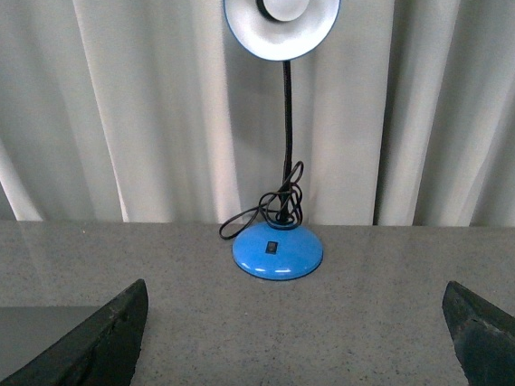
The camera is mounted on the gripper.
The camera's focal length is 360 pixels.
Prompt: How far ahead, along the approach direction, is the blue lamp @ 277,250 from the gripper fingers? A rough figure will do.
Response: 35 centimetres.

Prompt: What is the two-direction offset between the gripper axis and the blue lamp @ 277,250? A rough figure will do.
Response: Right by 2 centimetres, down by 24 centimetres.

